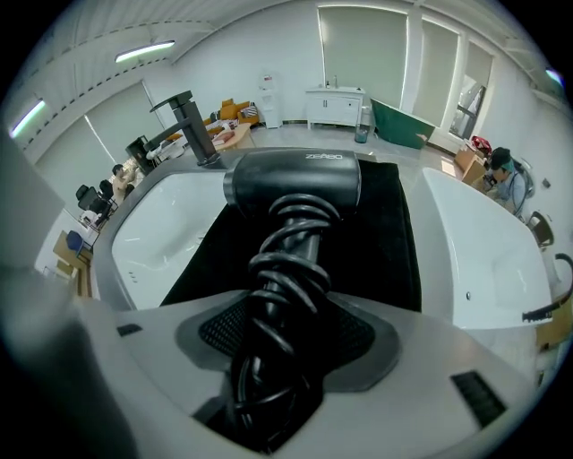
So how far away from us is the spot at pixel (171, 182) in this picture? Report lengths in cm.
35.1 cm
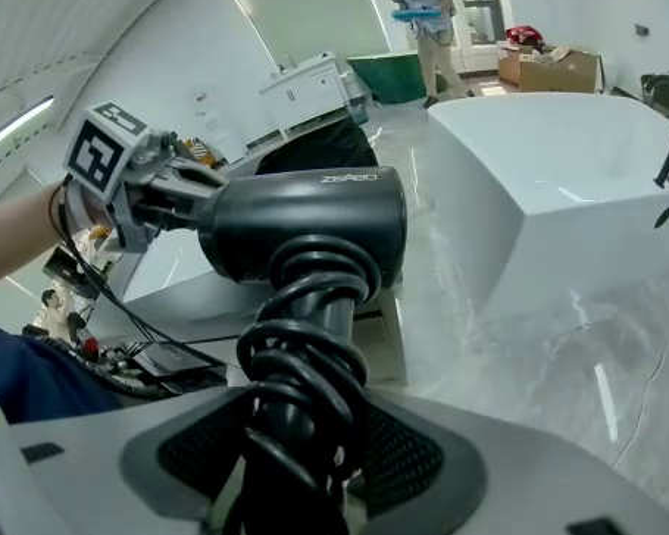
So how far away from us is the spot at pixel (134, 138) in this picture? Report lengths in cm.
13.2 cm
